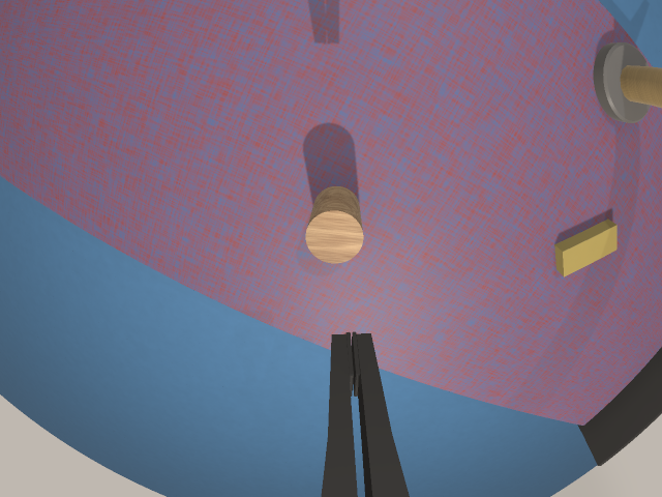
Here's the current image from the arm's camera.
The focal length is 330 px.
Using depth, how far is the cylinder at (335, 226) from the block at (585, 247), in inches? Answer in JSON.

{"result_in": 11.6}

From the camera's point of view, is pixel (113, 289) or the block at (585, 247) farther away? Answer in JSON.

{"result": "pixel (113, 289)"}

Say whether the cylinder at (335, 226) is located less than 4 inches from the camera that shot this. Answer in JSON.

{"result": false}

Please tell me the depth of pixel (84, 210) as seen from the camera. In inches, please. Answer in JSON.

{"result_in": 12.7}

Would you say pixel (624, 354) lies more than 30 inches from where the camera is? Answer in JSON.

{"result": false}

